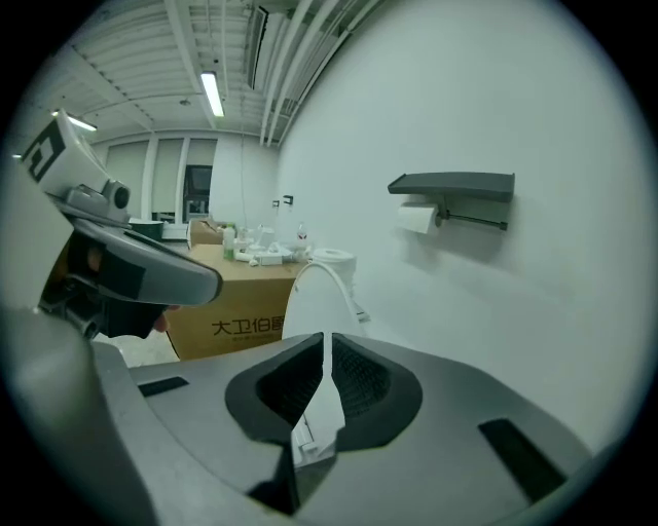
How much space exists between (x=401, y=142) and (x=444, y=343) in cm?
58.9

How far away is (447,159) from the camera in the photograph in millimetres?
281

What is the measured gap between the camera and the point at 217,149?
257.7 cm

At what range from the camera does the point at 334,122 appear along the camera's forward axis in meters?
0.784

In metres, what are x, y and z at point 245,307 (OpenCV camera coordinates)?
(-0.345, 0.198, 0.575)

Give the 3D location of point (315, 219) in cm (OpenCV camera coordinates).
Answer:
(-10.0, -28.1, 106.2)

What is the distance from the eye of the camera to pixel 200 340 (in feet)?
1.691

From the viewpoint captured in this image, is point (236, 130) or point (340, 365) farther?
point (236, 130)

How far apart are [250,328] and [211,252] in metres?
0.518

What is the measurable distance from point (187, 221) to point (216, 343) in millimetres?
3945

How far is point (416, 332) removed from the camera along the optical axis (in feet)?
1.277

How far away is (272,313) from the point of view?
63.6cm

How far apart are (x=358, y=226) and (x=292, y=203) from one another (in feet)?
4.152

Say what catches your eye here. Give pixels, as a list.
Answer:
- lid (321, 297)

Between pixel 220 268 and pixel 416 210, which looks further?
pixel 220 268

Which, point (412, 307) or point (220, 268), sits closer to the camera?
point (412, 307)

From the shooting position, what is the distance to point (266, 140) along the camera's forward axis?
9.379 feet

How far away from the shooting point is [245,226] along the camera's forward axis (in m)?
3.280
